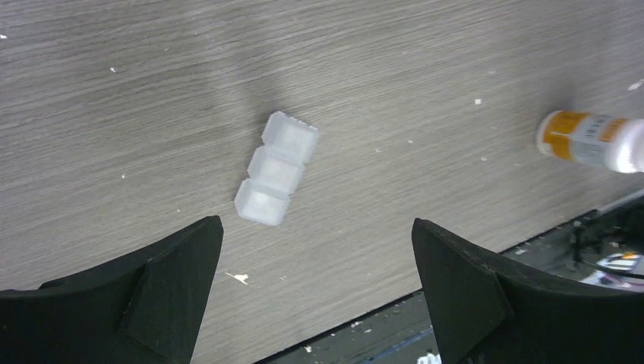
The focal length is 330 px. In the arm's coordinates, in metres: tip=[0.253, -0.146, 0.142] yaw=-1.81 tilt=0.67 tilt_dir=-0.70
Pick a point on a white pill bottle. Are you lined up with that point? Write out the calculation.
White pill bottle: pixel (586, 138)
Going straight down, the gripper lands at: (269, 168)
Offset right in the picture ~ 0.296 m
Offset up in the picture ~ 0.014 m
Picture right, in the arm's axes = (cos(yaw), sin(yaw)) = (cos(-1.81), sin(-1.81)) = (-0.237, -0.972)
Picture up, in the arm's axes = (-sin(yaw), cos(yaw)) = (0.972, -0.237)
Move = offset right * picture right + offset up * picture up = 0.296 * (-0.237, -0.972) + 0.014 * (0.972, -0.237) = (-0.057, -0.291) m
New position = tip + move = (0.253, -0.146) + (-0.057, -0.291) = (0.196, -0.437) m
Distance to move = sqrt((-0.057)**2 + (-0.291)**2) = 0.297 m
Lined up (within 0.02 m)? 0.297 >= 0.02, so no
